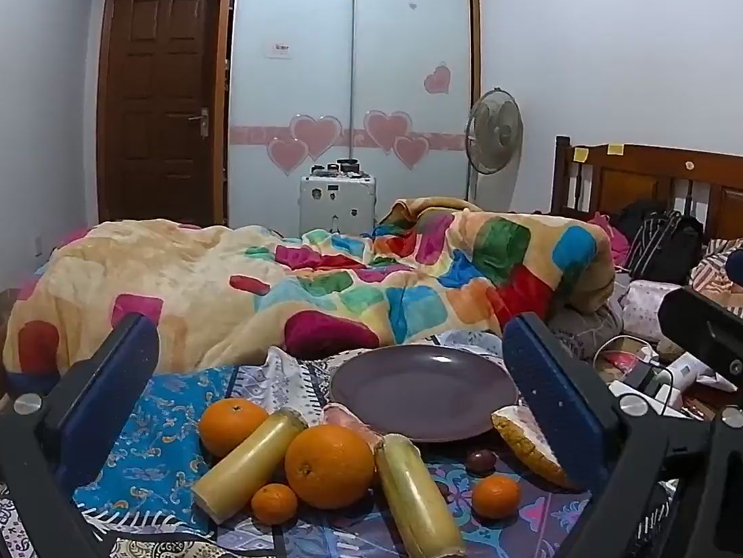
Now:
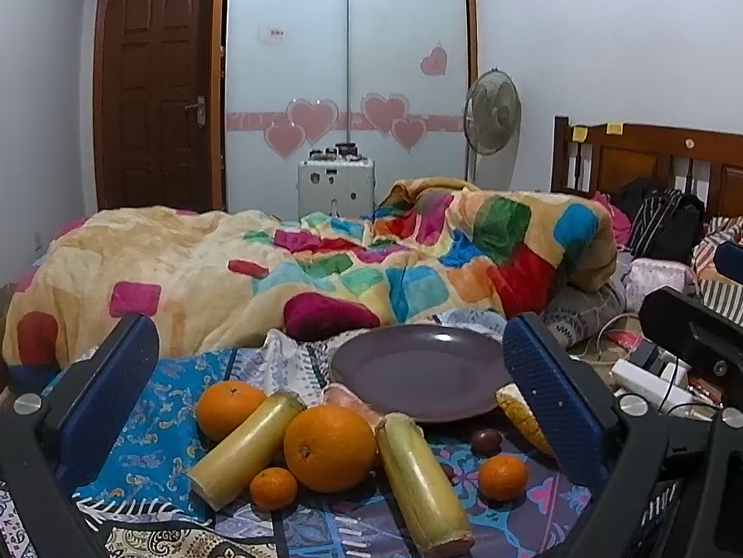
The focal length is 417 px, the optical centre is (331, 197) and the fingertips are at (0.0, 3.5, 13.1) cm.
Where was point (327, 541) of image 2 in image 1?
[326, 555]
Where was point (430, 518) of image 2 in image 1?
[425, 534]
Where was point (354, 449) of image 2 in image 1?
[353, 468]
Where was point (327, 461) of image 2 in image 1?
[327, 479]
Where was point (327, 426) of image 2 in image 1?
[327, 445]
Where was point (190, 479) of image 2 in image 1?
[193, 493]
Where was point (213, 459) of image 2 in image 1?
[216, 474]
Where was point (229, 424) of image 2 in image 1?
[231, 441]
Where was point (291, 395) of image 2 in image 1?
[293, 414]
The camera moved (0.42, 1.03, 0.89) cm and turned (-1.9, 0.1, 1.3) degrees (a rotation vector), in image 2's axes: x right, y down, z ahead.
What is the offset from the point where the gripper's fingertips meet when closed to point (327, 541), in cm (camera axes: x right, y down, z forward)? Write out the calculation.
Same point in image 1: (326, 555)
Lens distortion: too large to triangulate
Estimated depth ≈ 19.7 cm
Right of the camera ≈ -0.2 cm
Down from the camera ≈ 21.8 cm
Offset = (right, down, depth) − fingertips = (-0.2, 21.8, 19.7) − (0.0, 3.5, 13.1) = (-0.2, 18.3, 6.6) cm
Is that point where the fingertips would close? no
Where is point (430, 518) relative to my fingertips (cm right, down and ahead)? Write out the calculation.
Same point in image 1: (425, 534)
Lens distortion: too large to triangulate
Estimated depth ≈ 18.5 cm
Right of the camera ≈ 5.8 cm
Down from the camera ≈ 18.8 cm
Offset = (right, down, depth) − fingertips = (5.8, 18.8, 18.5) − (0.0, 3.5, 13.1) = (5.8, 15.3, 5.4) cm
Is that point where the fingertips would close? no
